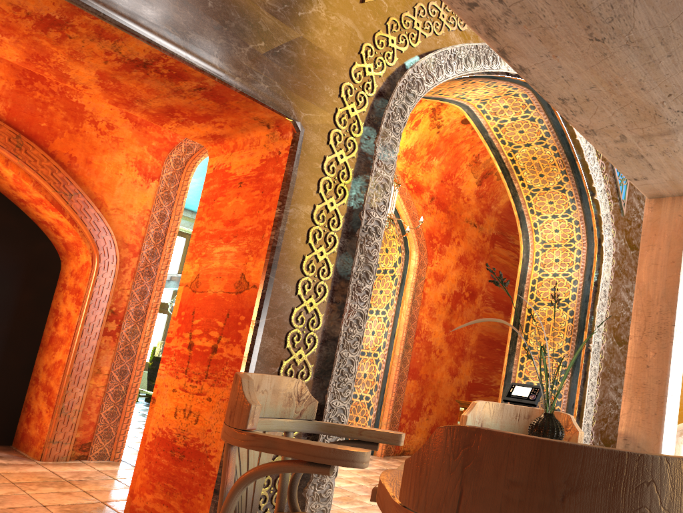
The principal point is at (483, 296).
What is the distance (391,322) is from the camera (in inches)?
354

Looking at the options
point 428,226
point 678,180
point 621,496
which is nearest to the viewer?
point 621,496

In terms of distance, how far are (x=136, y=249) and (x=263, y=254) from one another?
3.15 metres

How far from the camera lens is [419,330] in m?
9.22

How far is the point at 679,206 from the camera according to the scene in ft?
10.6

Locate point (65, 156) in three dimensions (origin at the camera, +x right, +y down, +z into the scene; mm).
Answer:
(-3890, -1316, 5323)

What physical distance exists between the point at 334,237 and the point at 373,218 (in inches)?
12.3

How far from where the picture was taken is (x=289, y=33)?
356 cm

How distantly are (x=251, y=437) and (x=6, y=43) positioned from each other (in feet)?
9.89

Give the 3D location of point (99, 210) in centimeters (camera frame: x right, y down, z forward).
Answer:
(-372, -85, 556)

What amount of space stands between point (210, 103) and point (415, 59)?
63.5 inches

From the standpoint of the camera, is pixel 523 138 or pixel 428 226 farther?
pixel 428 226

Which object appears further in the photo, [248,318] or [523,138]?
[523,138]

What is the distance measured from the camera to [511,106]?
6355 millimetres

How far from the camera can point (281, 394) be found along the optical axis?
2246 mm

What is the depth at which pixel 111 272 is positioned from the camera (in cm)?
563

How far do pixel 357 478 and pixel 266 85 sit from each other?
4.64 meters

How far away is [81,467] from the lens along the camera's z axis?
5.24 m

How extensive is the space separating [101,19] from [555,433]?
292 centimetres

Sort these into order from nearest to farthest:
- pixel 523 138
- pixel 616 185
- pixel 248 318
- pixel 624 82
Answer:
pixel 624 82, pixel 248 318, pixel 523 138, pixel 616 185

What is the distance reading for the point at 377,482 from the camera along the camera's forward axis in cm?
655

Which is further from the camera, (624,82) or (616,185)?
(616,185)

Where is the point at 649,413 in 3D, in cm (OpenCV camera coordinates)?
(94, 63, 308)
